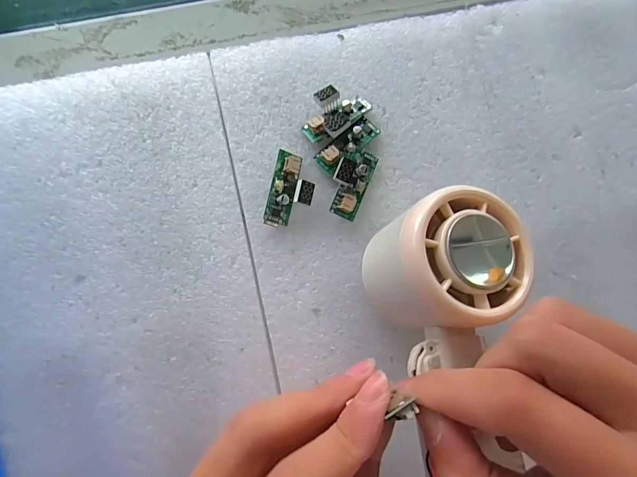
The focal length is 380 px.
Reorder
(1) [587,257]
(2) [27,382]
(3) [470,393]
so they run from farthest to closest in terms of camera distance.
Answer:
1. (1) [587,257]
2. (2) [27,382]
3. (3) [470,393]

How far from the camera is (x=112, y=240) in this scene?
0.193m

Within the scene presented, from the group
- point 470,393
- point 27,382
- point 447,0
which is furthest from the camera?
point 447,0

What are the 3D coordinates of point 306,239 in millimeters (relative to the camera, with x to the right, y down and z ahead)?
(-7, 1, 199)

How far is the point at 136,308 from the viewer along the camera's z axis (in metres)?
0.189

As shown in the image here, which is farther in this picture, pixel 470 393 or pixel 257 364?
pixel 257 364

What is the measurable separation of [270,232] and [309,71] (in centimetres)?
9.4

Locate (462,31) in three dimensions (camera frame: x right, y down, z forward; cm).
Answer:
(8.6, -12.3, 22.5)

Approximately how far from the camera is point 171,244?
7.68 inches

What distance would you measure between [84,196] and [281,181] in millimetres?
103

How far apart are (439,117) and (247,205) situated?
118 millimetres

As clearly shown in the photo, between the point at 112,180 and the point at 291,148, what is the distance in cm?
9.6

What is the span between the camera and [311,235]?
199 millimetres

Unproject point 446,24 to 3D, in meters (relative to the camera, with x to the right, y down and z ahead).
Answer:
(0.076, -0.128, 0.225)

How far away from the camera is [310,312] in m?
0.194

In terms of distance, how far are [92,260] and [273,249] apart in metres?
0.091

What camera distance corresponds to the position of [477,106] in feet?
0.712

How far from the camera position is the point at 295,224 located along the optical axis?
0.200 m

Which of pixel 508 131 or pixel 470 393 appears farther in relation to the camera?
pixel 508 131

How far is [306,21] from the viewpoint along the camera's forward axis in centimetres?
25.2

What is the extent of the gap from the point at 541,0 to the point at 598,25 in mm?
40

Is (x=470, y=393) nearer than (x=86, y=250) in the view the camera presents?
Yes

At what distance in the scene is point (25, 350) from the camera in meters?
0.185
